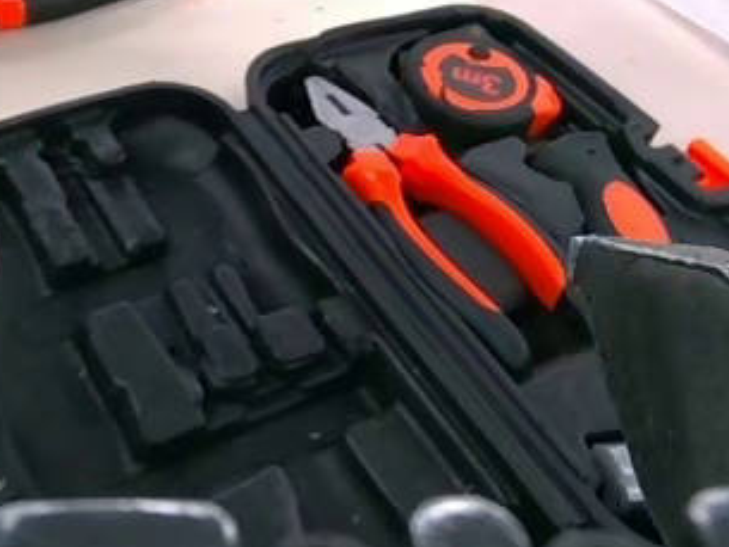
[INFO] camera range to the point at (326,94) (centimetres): 37.2
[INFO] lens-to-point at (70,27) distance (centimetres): 42.0
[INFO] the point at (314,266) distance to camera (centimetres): 31.3
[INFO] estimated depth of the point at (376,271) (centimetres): 31.5
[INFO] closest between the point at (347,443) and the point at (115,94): point at (347,443)
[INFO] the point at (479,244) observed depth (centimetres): 33.7
